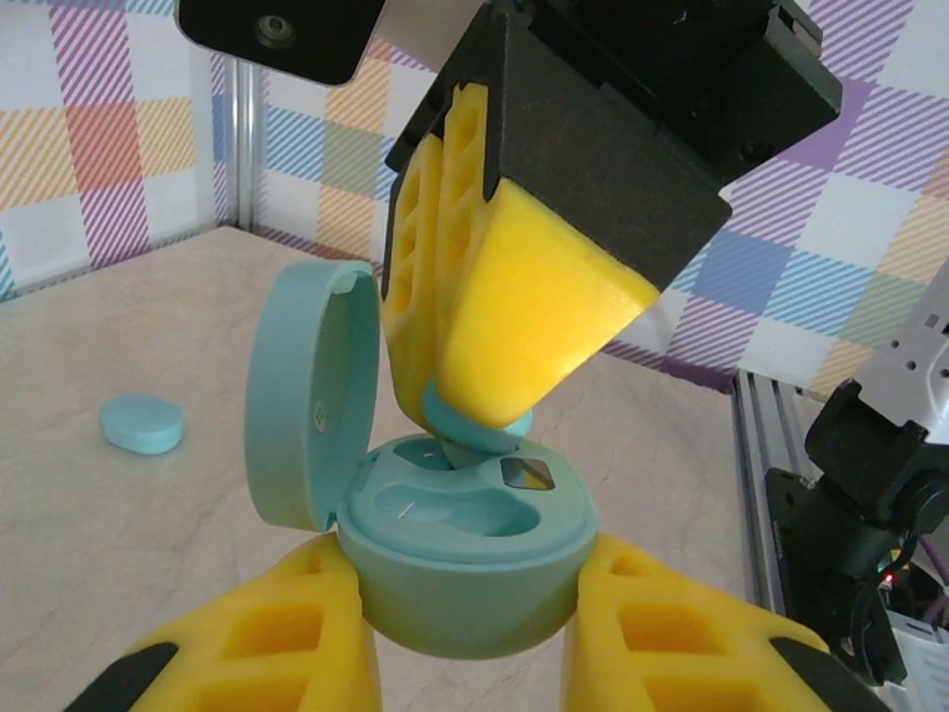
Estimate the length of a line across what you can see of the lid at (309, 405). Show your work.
Physical size ≈ 3.6 cm
Edge pixels: (297, 527), (324, 261)
Apparent size = √((324 - 297)² + (527 - 261)²) = 267 px
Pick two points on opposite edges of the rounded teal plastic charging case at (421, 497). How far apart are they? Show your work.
Physical size ≈ 5.4 cm
Edge pixels: (257, 334), (555, 630)
Apparent size = √((555 - 257)² + (630 - 334)²) = 420 px
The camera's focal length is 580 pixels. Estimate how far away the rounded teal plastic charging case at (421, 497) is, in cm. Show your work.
Distance = focal length × physical size / apparent size = 580 × 5.4 / 420 = 7.5 cm
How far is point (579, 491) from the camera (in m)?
0.092
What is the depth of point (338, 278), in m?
0.082
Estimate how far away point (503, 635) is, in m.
0.074
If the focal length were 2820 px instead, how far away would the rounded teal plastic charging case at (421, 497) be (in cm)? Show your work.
Distance = focal length × physical size / apparent size = 2820 × 5.4 / 420 = 36.3 cm
